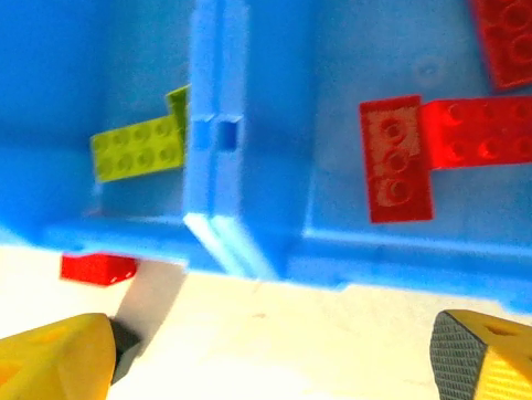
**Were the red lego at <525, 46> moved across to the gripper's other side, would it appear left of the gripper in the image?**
yes

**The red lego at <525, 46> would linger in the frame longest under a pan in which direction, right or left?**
right

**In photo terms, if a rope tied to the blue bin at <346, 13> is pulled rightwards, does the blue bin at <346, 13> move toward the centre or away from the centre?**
away from the centre

